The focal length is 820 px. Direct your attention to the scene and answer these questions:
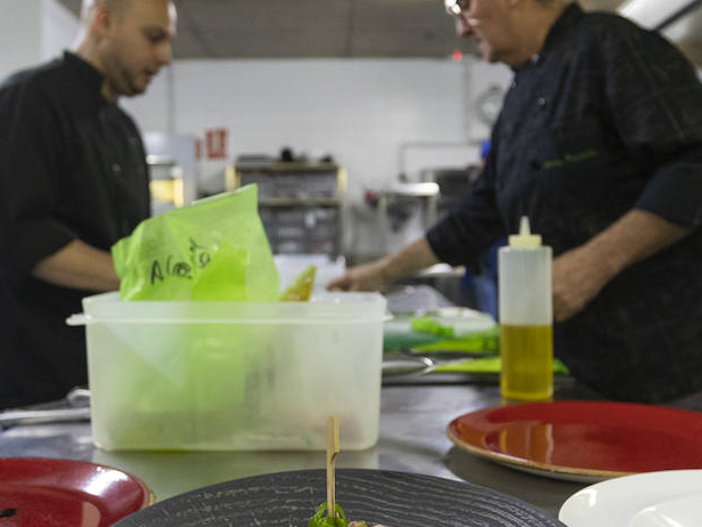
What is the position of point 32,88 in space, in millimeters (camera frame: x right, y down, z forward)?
(-802, -438, 2106)

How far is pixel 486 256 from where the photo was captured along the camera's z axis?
2175mm

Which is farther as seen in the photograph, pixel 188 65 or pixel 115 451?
pixel 188 65

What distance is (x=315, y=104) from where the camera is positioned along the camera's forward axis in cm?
736

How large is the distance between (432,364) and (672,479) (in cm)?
77

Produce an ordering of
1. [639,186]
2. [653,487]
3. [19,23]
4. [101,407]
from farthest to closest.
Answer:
1. [19,23]
2. [639,186]
3. [101,407]
4. [653,487]

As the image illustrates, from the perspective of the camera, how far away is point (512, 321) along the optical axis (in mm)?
1210

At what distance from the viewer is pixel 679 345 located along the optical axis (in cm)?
159

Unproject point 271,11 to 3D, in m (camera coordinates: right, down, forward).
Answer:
(-0.56, -1.78, 5.93)

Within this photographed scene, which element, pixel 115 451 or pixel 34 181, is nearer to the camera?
pixel 115 451

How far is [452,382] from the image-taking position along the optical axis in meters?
1.50

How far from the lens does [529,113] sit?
178 centimetres

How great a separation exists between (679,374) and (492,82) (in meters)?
6.01

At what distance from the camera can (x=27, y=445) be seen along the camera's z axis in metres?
1.07

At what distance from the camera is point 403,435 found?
109 centimetres

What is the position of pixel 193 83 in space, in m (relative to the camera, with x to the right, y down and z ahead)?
(-1.38, -1.57, 7.31)

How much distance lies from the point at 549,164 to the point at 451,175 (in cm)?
510

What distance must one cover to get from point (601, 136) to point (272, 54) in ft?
19.2

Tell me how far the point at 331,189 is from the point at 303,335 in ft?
19.3

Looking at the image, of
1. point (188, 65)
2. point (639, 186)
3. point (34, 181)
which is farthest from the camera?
point (188, 65)

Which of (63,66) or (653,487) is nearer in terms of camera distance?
(653,487)

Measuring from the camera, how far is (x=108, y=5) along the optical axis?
2.34 m

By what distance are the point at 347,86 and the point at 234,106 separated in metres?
1.01
